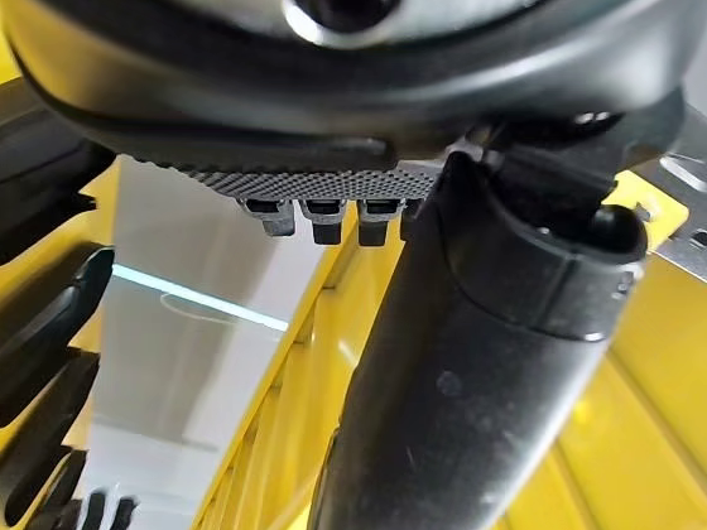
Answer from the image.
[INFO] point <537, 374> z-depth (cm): 5.9
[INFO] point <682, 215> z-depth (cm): 17.5
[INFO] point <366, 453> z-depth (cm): 7.5
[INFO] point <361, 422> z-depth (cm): 7.5
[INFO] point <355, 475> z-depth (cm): 7.8
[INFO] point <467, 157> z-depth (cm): 5.7
